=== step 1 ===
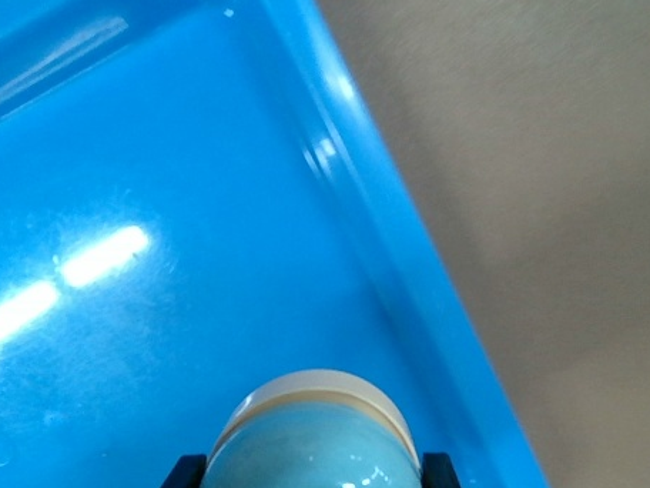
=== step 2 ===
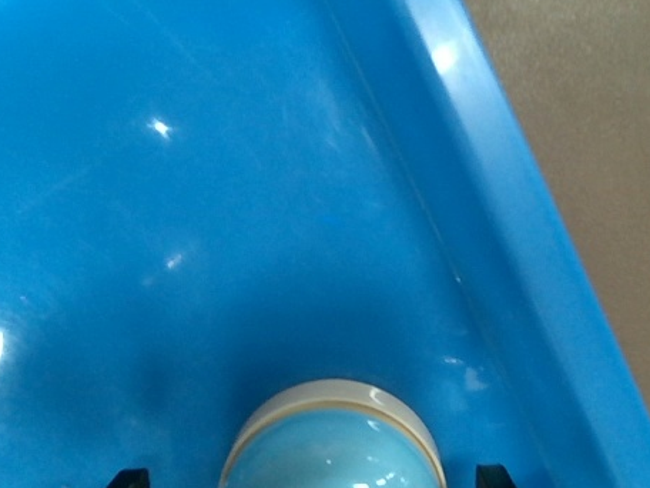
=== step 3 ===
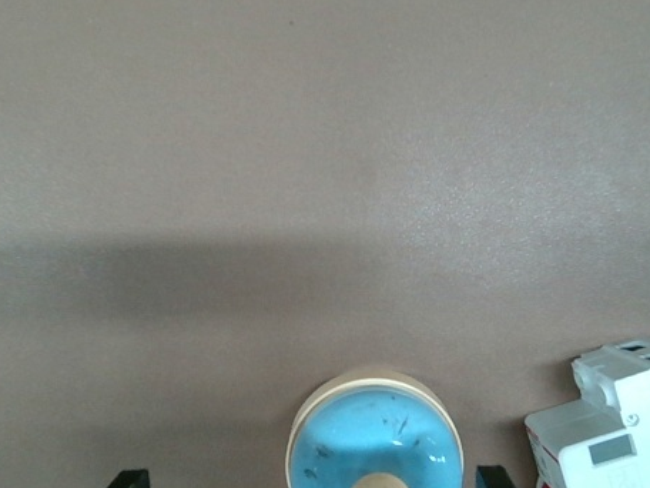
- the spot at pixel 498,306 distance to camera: 200 mm
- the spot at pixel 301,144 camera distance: 202 mm
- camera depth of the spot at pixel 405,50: 200 mm
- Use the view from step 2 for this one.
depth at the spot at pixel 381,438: 129 mm
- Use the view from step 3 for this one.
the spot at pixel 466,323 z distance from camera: 200 mm
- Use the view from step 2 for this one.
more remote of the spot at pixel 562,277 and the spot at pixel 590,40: the spot at pixel 590,40
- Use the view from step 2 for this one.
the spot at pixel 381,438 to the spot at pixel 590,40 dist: 116 mm
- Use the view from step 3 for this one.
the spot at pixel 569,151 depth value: 198 mm
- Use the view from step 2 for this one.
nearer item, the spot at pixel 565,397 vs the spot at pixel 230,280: the spot at pixel 565,397
